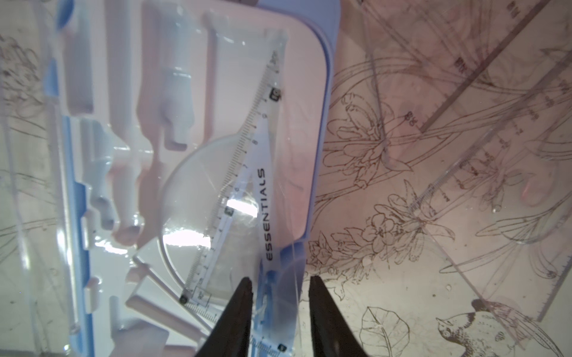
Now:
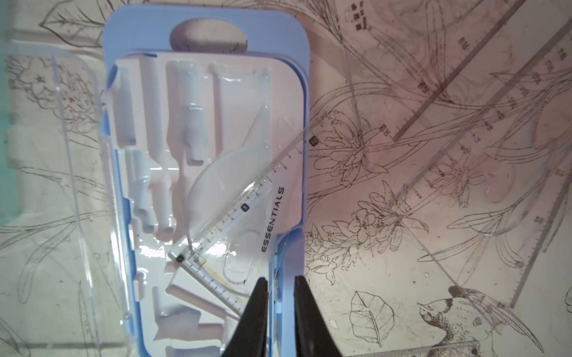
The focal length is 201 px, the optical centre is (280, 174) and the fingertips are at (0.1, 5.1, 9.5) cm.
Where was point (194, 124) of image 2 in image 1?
[177, 95]
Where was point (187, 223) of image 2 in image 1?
[160, 223]
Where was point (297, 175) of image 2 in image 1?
[305, 174]
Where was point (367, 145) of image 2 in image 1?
[388, 138]
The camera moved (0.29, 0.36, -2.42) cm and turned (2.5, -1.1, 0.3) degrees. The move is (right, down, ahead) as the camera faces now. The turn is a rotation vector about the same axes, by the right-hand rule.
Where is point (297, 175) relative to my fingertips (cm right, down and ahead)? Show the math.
Same point in image 1: (305, 174)
Lens distortion: small
With the camera's turn undone = (305, 174) rotated by (-2.5, 1.1, -0.3) degrees = (309, 183)
Parallax in x = 309 - 297 = 12 px
Pixels from centre = 309 - 280 = 29 px
Depth = (focal length × move right - pixels from centre × move ahead) / parallax = (201 × 0.29 - 29 × (-2.42)) / 12 = (58.29 - (-70.18)) / 12 = 128.47 / 12 = 10.7 cm
Right of the camera = (x - centre x) × depth / focal length = (297 - 280) × 10.7 / 201 = 0.9 cm
Down from the camera = (y - centre y) × depth / focal length = (175 - 174) × 10.7 / 201 = 0.1 cm
From the fingertips = (right, down, depth) - fingertips = (0.9, 0.1, 10.7) - (0.1, 5.1, 9.5) = (0.8, -5.0, 1.2) cm
Between the fingers? no
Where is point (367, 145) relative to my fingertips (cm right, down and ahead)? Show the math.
Same point in image 1: (388, 138)
Lens distortion: small
With the camera's turn undone = (388, 138) rotated by (-2.5, 1.1, -0.3) degrees = (392, 146)
Parallax in x = 392 - 367 = 25 px
Pixels from centre = 392 - 280 = 112 px
Depth = (focal length × move right - pixels from centre × move ahead) / parallax = (201 × 0.29 - 112 × (-2.42)) / 25 = (58.29 - (-271.04)) / 25 = 329.33 / 25 = 13.2 cm
Right of the camera = (x - centre x) × depth / focal length = (367 - 280) × 13.2 / 201 = 5.7 cm
Down from the camera = (y - centre y) × depth / focal length = (145 - 174) × 13.2 / 201 = -1.9 cm
From the fingertips = (right, down, depth) - fingertips = (5.7, -1.9, 13.2) - (0.1, 5.1, 9.5) = (5.6, -7.0, 3.7) cm
Between the fingers? no
